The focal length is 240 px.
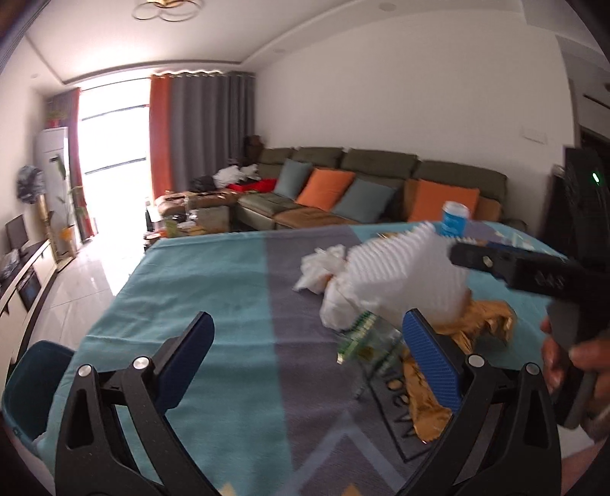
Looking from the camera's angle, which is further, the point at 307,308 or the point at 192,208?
the point at 192,208

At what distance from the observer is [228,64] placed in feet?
8.359

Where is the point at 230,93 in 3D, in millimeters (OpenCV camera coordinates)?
(-1246, -2402, 2998)

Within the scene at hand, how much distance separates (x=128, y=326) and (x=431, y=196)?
5.144ft

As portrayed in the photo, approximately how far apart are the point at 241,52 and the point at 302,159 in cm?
193.3

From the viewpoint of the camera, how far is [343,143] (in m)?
2.186

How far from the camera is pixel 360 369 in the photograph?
169 mm

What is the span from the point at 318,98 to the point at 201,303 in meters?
2.683

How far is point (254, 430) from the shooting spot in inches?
4.53

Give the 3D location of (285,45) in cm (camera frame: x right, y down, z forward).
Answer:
(-29.2, -250.6, 212.6)

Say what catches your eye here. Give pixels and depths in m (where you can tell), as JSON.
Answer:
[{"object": "cloth", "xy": [213, 289], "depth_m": 0.269}, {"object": "green-printed clear wrapper", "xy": [365, 339]}]

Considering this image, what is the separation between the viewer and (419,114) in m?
1.514

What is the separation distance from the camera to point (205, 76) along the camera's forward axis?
2630 mm

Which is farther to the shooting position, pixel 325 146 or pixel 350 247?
pixel 325 146

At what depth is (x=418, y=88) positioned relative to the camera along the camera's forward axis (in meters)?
1.429

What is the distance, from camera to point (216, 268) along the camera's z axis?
31.6 centimetres

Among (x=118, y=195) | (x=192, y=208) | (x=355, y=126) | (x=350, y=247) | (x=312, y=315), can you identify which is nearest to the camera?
(x=312, y=315)

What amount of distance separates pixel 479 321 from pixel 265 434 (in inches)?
7.86
